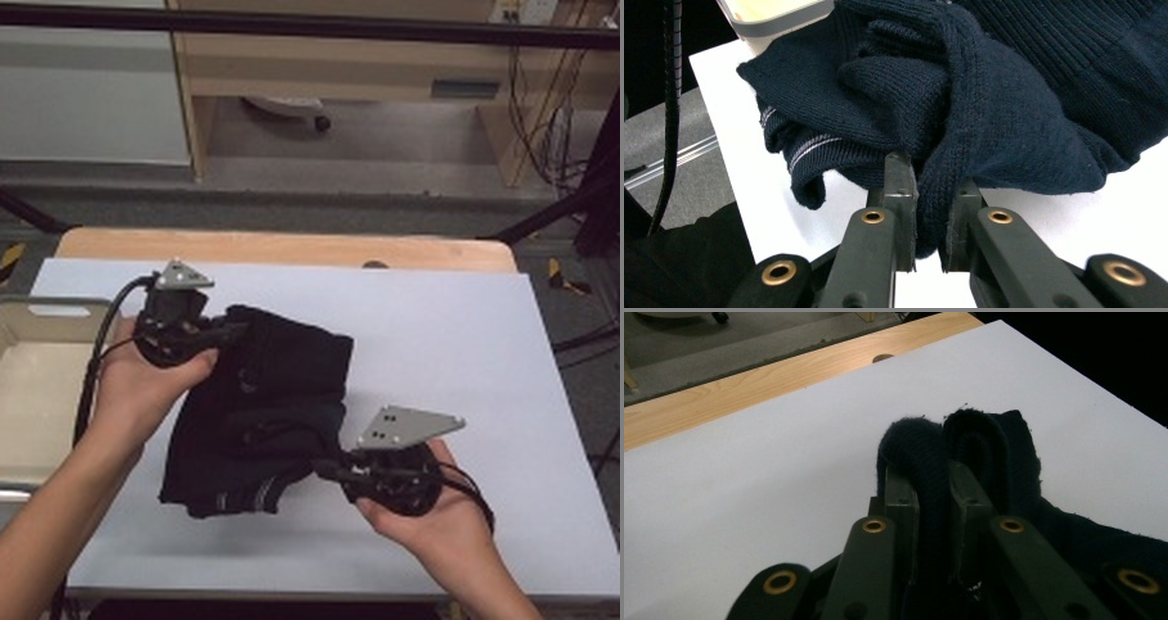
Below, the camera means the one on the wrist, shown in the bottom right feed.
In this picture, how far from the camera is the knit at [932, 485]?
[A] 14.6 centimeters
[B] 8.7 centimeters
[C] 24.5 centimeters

B

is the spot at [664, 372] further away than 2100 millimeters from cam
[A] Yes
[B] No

B

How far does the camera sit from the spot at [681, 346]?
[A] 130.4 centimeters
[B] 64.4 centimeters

A

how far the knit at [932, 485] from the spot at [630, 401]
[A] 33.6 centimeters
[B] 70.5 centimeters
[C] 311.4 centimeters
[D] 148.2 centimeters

D

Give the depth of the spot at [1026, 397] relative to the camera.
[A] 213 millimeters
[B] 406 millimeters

B

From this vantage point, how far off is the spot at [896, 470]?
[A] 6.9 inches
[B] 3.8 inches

B

